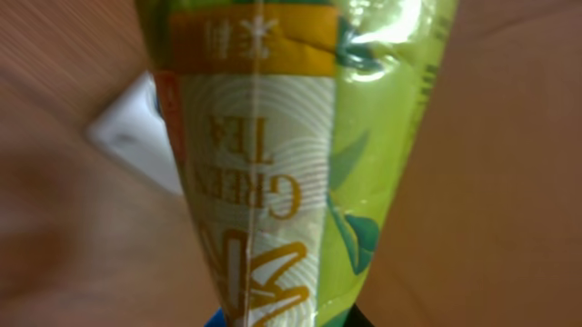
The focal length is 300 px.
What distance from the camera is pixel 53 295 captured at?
19.9 cm

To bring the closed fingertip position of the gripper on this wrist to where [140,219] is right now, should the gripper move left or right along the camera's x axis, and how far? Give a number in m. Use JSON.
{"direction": "left", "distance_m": 0.123}

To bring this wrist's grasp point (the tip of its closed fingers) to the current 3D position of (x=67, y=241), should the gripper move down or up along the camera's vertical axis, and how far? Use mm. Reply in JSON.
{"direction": "down", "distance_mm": 22}

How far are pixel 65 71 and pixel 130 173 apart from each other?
0.089 metres

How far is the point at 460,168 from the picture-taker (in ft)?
1.033

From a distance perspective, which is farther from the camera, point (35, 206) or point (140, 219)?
point (140, 219)

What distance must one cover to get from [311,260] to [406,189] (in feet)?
1.131

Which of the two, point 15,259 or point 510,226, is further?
point 510,226

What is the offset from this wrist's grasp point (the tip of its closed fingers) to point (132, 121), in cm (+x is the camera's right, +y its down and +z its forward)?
(-10.4, -6.2, 10.1)

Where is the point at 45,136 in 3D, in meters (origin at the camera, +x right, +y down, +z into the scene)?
(-0.172, -0.018, 0.207)

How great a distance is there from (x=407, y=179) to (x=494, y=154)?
9.7 cm

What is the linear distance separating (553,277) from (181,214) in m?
0.465

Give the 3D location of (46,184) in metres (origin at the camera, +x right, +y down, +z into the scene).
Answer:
(-0.169, 0.016, 0.204)

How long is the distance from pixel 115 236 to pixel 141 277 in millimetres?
40

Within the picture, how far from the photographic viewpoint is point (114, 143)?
22.0cm

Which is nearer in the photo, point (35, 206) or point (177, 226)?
point (35, 206)

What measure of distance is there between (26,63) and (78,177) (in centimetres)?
8.6

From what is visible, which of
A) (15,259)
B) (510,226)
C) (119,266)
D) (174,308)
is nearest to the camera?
(15,259)

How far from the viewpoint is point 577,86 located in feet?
0.704

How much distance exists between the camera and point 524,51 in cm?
21.2

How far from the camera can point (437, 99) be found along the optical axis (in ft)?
0.880

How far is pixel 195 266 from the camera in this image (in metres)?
0.272

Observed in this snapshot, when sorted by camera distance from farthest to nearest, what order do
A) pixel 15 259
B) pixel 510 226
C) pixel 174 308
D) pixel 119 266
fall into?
pixel 510 226 > pixel 174 308 > pixel 119 266 > pixel 15 259

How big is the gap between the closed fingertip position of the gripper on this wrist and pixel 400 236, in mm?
410

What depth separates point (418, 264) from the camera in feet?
1.610

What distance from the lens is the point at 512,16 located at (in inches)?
7.89

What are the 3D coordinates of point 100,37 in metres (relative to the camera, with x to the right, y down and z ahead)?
(-0.155, -0.103, 0.241)
